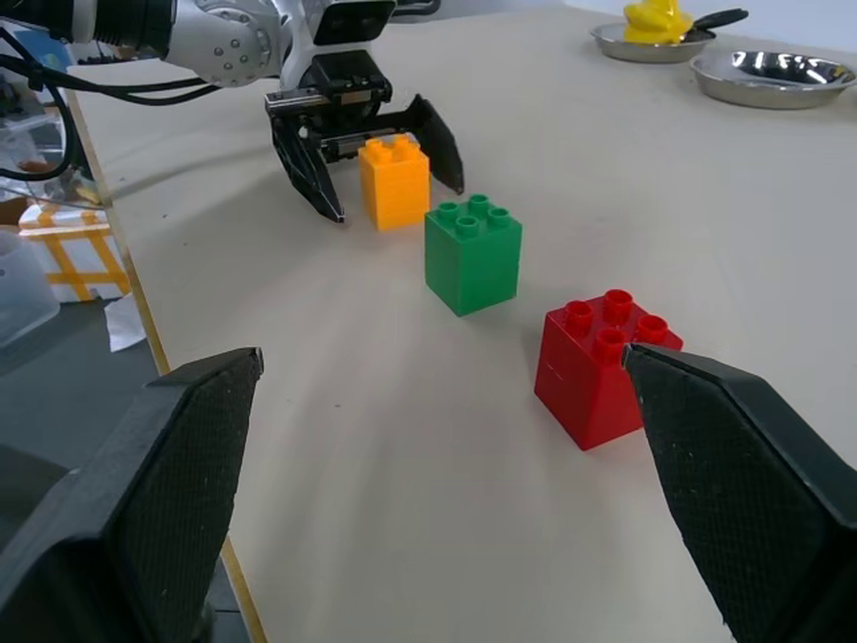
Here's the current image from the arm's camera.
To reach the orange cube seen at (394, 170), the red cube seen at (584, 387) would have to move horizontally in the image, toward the left.
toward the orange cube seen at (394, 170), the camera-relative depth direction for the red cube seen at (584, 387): farther
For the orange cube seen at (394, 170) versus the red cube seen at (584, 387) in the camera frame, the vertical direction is up.
